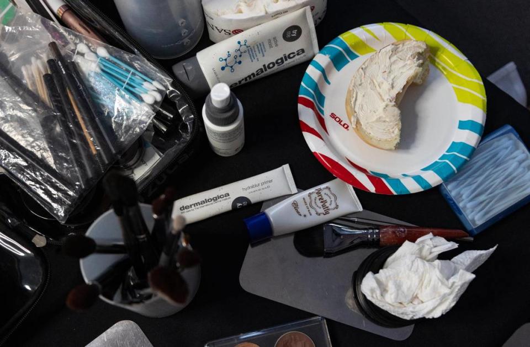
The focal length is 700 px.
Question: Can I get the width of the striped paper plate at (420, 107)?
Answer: roughly 208mm

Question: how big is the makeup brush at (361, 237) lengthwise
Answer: I'd say 184mm.

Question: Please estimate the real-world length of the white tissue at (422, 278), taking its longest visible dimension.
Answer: I'd say 132mm.

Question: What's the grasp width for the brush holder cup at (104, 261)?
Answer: 86mm, roughly.

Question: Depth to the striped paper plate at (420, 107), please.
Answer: Around 795mm.

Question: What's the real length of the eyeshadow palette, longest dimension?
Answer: Around 127mm, longest side.

